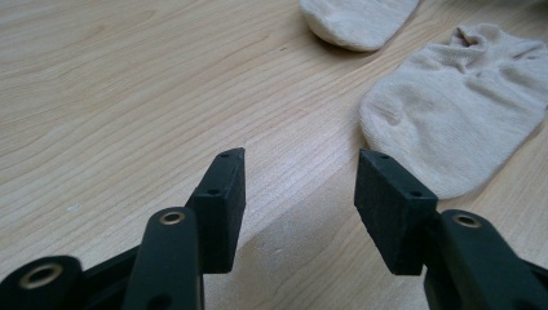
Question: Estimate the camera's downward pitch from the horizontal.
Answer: About 53°

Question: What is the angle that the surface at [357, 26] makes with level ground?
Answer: About 9°

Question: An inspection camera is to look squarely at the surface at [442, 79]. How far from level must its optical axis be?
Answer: About 85°

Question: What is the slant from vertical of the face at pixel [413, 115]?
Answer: About 69°

